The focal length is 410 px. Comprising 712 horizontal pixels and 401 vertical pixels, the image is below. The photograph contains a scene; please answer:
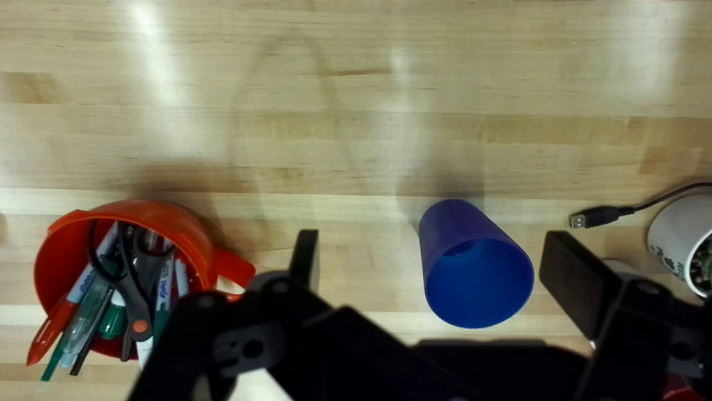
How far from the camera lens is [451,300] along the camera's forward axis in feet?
1.129

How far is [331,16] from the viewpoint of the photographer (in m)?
0.329

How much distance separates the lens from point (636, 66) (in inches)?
13.45

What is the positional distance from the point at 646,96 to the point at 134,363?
577mm

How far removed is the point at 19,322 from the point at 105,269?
202mm

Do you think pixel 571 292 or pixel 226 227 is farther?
pixel 226 227

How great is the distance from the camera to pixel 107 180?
37.9 cm

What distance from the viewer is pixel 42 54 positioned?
34.0cm

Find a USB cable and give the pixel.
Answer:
[601,216]

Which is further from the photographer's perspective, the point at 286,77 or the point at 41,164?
the point at 41,164

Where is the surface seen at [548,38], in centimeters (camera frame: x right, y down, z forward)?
(15.7, -13.3, 33.4)

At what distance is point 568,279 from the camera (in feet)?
0.463

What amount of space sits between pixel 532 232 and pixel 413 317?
150 millimetres

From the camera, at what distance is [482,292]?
348 millimetres

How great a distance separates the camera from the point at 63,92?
35.1cm

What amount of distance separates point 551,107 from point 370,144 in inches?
6.30

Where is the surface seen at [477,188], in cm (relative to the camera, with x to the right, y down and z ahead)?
(11.3, -1.2, 38.3)
